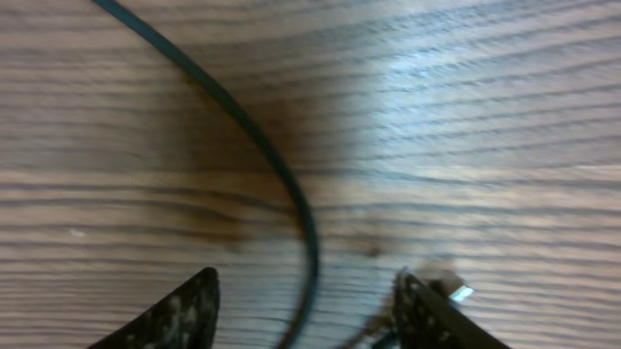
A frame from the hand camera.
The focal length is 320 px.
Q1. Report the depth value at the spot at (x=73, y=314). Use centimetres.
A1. 11.8 cm

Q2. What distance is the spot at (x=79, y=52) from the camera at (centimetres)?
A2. 9.9 cm

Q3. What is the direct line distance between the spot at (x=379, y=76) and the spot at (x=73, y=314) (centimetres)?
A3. 14.1 cm

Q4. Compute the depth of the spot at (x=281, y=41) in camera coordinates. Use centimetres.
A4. 9.7 cm

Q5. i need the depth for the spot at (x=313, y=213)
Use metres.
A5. 0.108 m

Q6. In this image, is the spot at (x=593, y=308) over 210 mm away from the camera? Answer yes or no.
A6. No

